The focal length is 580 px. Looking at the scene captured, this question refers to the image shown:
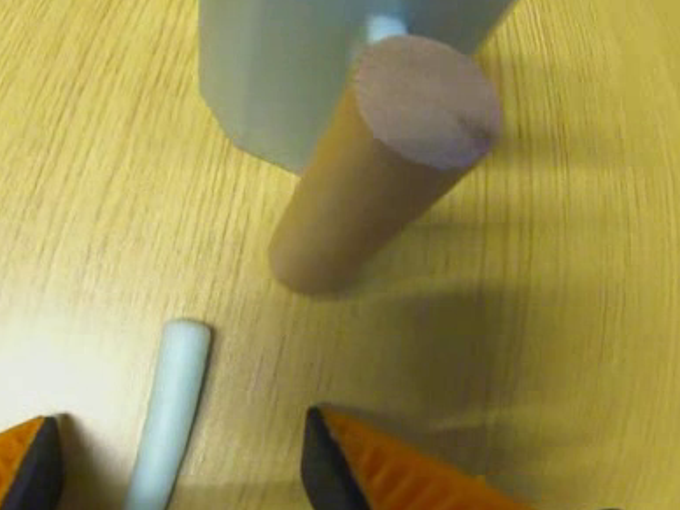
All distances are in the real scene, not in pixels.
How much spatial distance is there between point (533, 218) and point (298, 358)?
99 mm

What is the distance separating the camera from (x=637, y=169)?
0.704 feet

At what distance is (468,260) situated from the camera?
183 millimetres

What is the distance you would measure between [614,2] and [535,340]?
0.667ft

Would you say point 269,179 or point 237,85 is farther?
point 269,179

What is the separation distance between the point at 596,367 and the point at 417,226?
0.091 m

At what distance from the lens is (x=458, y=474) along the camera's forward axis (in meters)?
0.122

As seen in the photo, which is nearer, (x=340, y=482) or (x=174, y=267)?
(x=340, y=482)

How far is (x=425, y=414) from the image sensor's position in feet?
0.548

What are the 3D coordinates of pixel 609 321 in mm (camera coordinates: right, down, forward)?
(103, 30, 193)

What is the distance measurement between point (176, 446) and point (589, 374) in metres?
0.142

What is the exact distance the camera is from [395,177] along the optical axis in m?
0.079

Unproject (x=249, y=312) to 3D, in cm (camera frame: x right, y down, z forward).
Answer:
(-2.5, 1.9, 16.1)

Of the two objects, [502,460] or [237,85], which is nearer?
[237,85]

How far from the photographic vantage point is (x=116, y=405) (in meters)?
0.144

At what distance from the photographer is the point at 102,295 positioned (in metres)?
0.150

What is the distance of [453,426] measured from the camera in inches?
6.62

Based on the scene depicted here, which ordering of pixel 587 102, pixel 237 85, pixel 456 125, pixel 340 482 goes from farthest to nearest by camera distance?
pixel 587 102 > pixel 237 85 > pixel 340 482 > pixel 456 125

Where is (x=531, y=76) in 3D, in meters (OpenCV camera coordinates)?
(0.083, -0.078, 0.212)

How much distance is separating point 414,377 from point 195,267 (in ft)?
0.251

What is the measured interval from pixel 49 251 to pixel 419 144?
12.3cm

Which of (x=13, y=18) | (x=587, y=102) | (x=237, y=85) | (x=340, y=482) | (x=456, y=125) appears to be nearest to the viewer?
(x=456, y=125)

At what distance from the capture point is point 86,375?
0.144 metres
